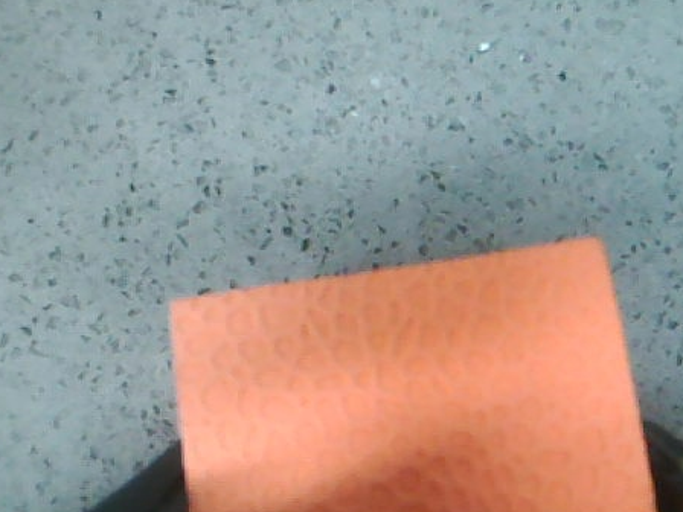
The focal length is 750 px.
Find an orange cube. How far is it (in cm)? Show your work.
Position in the image: (407, 457)
Opposite edges: (189, 499), (648, 468)
Apparent size = √((648 - 189)² + (499 - 468)²) = 460 px
Physical size ≈ 5.8 cm
Distance = focal length × physical size / apparent size = 750 × 5.8 / 460 = 9.5 cm
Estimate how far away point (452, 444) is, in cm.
9.5
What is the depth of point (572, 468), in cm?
9.5
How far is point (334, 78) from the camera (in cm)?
17.6
